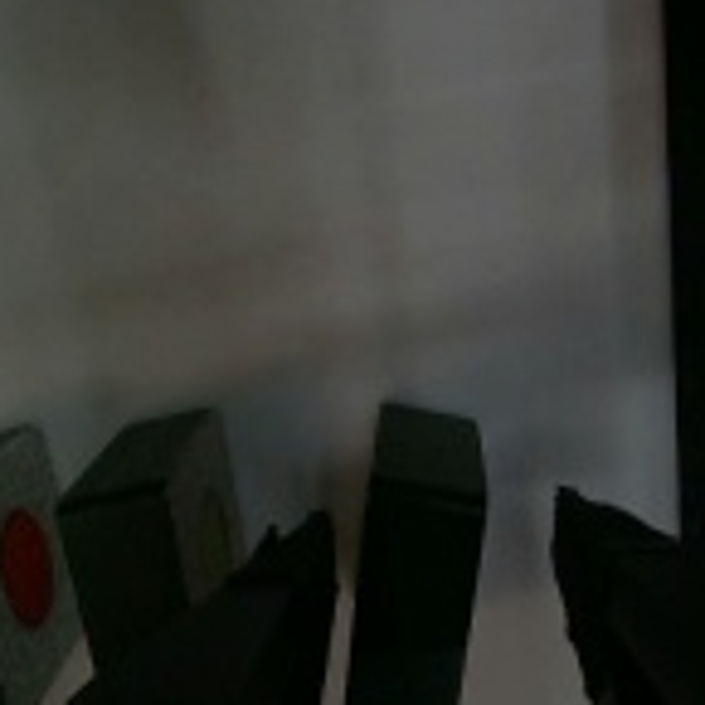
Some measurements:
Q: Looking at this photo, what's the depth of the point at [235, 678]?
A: 8.7 cm
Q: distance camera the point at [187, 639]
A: 9.6 cm
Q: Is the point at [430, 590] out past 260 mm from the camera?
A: No
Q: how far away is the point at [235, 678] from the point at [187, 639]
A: 1.2 cm
